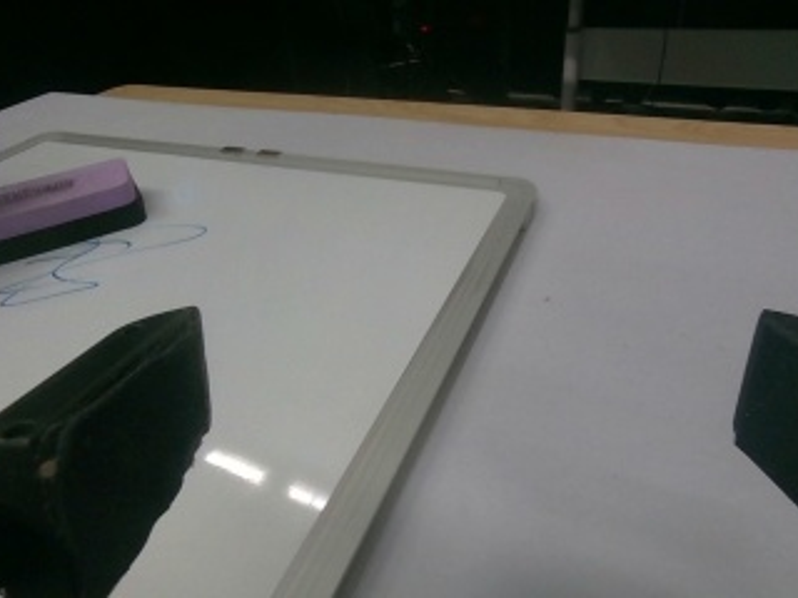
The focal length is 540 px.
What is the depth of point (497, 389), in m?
0.215
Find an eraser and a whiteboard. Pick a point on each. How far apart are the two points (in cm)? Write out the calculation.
Eraser: pixel (48, 213), depth: about 31.0 cm
Whiteboard: pixel (332, 257), depth: about 29.1 cm
Difference across the image: about 16.9 cm
Depth difference = 31.0 - 29.1 = 1.9 cm
Distance = sqrt(difference across the image^2 + depth difference^2) = sqrt(16.9^2 + 1.9^2) = 17.0 cm
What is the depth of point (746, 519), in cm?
16.5
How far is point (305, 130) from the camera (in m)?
0.460
